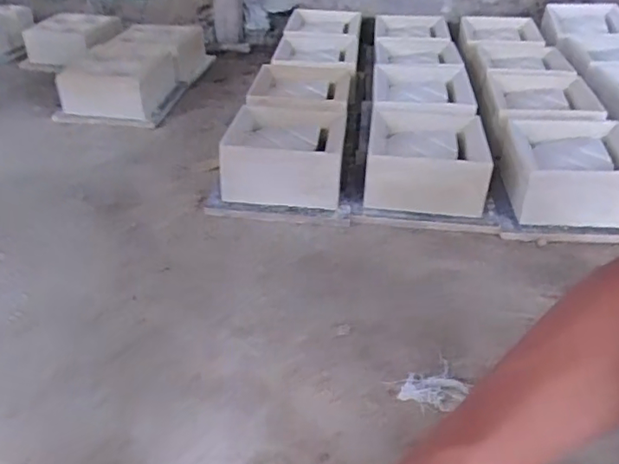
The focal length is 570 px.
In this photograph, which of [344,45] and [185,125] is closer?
[185,125]

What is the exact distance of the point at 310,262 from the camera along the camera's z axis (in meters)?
0.861

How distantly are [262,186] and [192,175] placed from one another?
18.9cm

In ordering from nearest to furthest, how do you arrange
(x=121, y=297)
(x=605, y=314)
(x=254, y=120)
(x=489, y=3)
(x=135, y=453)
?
1. (x=605, y=314)
2. (x=135, y=453)
3. (x=121, y=297)
4. (x=254, y=120)
5. (x=489, y=3)

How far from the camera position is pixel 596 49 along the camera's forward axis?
163.9 cm

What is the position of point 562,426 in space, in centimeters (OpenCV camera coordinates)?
(13.7, 10.5, 30.6)

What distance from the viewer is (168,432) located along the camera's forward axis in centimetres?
62.1

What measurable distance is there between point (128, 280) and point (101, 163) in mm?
394

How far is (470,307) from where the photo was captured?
0.807 meters

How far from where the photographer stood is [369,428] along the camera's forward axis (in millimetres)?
630

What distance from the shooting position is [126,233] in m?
0.910

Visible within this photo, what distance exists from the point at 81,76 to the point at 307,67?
49.8 centimetres

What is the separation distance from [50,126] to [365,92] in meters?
0.749

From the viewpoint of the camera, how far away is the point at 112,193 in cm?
100.9

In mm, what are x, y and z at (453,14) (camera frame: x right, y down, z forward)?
(466, -707, 1837)

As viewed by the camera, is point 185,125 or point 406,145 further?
point 185,125

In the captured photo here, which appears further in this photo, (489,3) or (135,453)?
(489,3)

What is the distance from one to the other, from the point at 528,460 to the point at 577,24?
1.835m

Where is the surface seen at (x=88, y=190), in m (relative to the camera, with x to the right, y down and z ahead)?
(-0.394, -0.073, 1.011)

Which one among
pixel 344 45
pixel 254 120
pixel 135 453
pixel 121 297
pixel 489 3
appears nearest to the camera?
pixel 135 453

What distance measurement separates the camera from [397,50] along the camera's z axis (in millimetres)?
1502

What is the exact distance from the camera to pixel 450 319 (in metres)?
0.780

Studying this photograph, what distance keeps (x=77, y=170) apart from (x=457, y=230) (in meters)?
0.716
